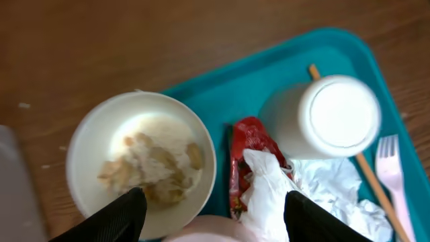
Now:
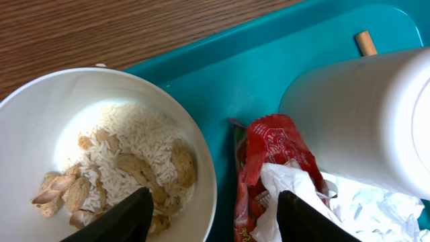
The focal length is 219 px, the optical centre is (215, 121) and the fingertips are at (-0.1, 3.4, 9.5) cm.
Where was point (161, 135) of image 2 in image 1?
[180, 135]
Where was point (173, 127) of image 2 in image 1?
[188, 130]
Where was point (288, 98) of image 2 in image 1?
[264, 109]
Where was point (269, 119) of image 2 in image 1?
[247, 120]
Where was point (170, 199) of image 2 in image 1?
[186, 178]
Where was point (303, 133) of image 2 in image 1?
[270, 130]
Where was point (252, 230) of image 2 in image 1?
[241, 195]
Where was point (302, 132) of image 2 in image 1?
[269, 129]
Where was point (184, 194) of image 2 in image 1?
[195, 175]
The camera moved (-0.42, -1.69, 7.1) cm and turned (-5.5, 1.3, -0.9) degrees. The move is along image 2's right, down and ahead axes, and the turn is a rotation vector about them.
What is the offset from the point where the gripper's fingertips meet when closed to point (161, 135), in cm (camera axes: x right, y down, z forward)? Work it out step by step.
Match in image 1: (180, 135)
Lens distortion: small
Corrected for the turn = (180, 135) rotated by (5.5, -1.3, 0.9) degrees = (175, 113)
Disparity in y = 113 - 135 = -22 px
Pixels from centre = 113 - 121 = -8 px
Depth = (focal length * move down - pixels from centre * move ahead) / disparity = (219 * (-1.69) - (-8) * 7.1) / (-22) = (-370.11 - (-56.8)) / (-22) = -313.31 / (-22) = 14.2 cm
Right of the camera = (x - centre x) * depth / focal length = (161 - 215) * 14.2 / 219 = -3.5 cm
Down from the camera = (y - centre y) * depth / focal length = (135 - 121) * 14.2 / 219 = 0.9 cm
From the fingertips = (right, down, depth) - fingertips = (-3.5, 0.9, 14.2) - (-0.1, 3.4, 9.5) = (-3.4, -2.5, 4.7) cm
Between the fingers? no
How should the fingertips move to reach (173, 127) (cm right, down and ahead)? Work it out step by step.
Match in image 1: (188, 130)
Lens distortion: small
Corrected for the turn = (188, 130) rotated by (5.5, -1.3, 0.9) degrees = (183, 108)
Disparity in y = 108 - 127 = -19 px
Pixels from centre = 108 - 121 = -13 px
Depth = (focal length * move down - pixels from centre * move ahead) / disparity = (219 * (-1.69) - (-13) * 7.1) / (-19) = (-370.11 - (-92.3)) / (-19) = -277.81 / (-19) = 14.6 cm
Right of the camera = (x - centre x) * depth / focal length = (173 - 215) * 14.6 / 219 = -2.8 cm
Down from the camera = (y - centre y) * depth / focal length = (127 - 121) * 14.6 / 219 = 0.4 cm
From the fingertips = (right, down, depth) - fingertips = (-2.8, 0.4, 14.6) - (-0.1, 3.4, 9.5) = (-2.7, -3.0, 5.1) cm
Between the fingers? no
